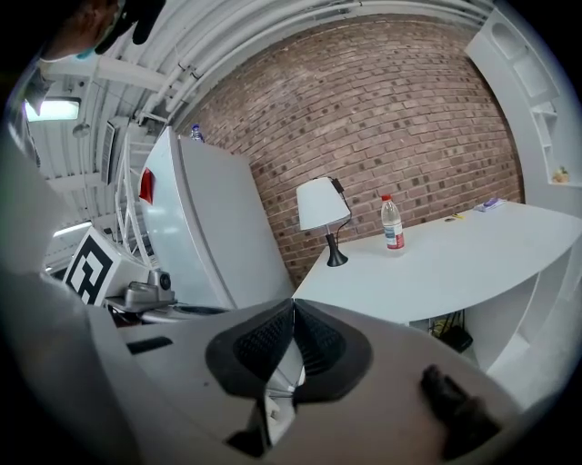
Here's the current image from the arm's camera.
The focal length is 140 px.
1. For the point at column 342, row 141 and the point at column 274, row 209, which is farther from the camera?
point at column 274, row 209
2. Depth estimate for the point at column 410, row 245, please. Measure in inches.
18.2
3. Find the depth of the point at column 306, row 172. Measure in inches.
32.4
4. Note to self: check how much farther the point at column 356, row 113 is from the camera than the point at column 332, row 214. Measure in inches.
6.4
5. What's the z-distance of the point at column 361, row 129 from the camera (inches)?
25.8
6. Find the real distance, not the image one, between the point at column 410, row 245 and the point at column 342, row 141. Measure in inches.
26.6
